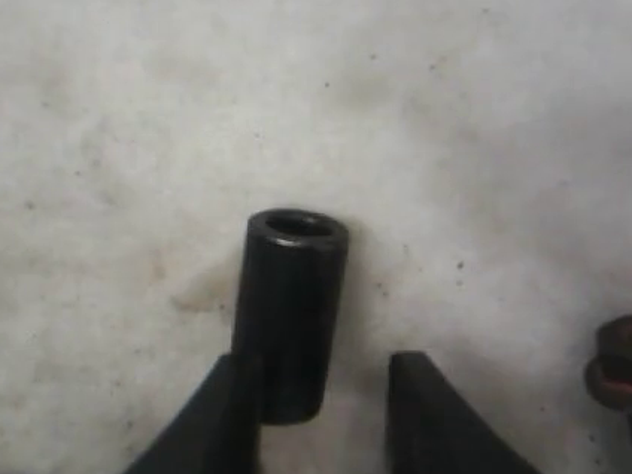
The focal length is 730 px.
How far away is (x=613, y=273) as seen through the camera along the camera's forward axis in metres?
0.131

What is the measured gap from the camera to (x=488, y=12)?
0.122 m

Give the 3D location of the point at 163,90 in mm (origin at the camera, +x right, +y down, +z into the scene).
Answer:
(-27, -26, 129)

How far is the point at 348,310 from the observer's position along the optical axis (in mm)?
136

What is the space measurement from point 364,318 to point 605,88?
58 millimetres

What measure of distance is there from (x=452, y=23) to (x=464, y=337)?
5.7 centimetres

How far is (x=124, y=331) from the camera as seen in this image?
141mm

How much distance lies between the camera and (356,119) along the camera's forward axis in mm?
128

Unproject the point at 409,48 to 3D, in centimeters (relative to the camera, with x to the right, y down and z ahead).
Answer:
(1.6, -3.2, 12.4)

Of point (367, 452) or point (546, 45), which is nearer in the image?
point (546, 45)

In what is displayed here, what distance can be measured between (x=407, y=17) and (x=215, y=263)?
5.6 centimetres

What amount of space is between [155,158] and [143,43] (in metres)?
0.020

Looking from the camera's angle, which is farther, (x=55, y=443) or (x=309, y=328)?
(x=55, y=443)

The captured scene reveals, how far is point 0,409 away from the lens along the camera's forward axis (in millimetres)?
147

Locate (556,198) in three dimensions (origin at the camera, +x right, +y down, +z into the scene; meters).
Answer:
(0.042, -0.007, 0.128)

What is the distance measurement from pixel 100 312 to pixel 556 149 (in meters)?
0.089

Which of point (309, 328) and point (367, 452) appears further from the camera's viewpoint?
point (367, 452)

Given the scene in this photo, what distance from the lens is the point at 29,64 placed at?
130 mm

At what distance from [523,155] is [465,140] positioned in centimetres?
1.0

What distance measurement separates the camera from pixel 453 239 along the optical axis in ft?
0.431

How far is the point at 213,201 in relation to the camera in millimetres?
134
